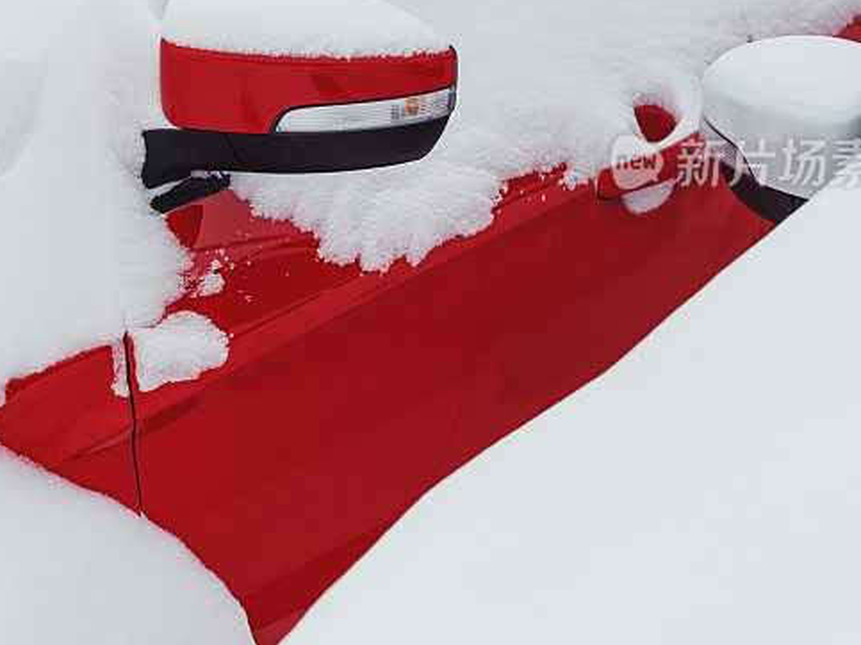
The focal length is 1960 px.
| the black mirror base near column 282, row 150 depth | 55.8 in |
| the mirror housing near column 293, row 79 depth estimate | 54.6 in |
